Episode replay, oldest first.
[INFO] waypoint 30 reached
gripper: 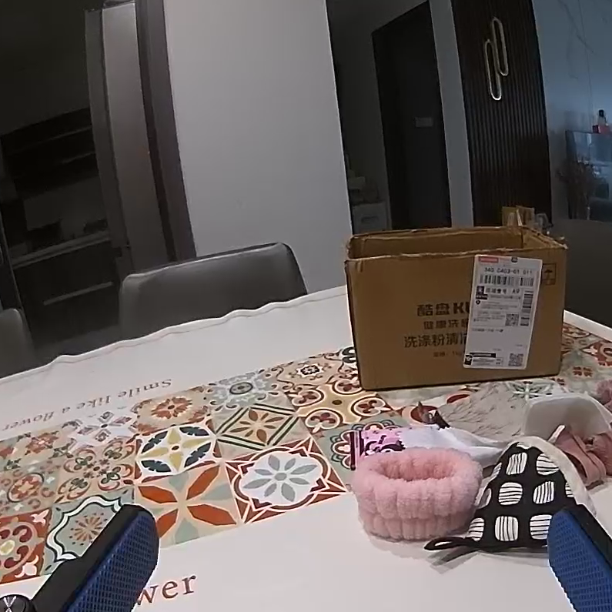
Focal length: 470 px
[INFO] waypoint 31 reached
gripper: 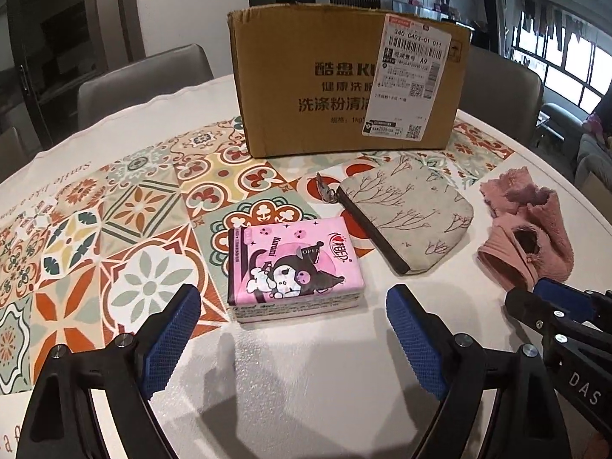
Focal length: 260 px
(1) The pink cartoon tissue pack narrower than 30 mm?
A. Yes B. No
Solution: B
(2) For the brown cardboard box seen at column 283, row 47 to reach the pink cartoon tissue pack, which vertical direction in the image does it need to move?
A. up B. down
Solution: B
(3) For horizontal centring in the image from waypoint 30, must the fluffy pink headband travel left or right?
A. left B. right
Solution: A
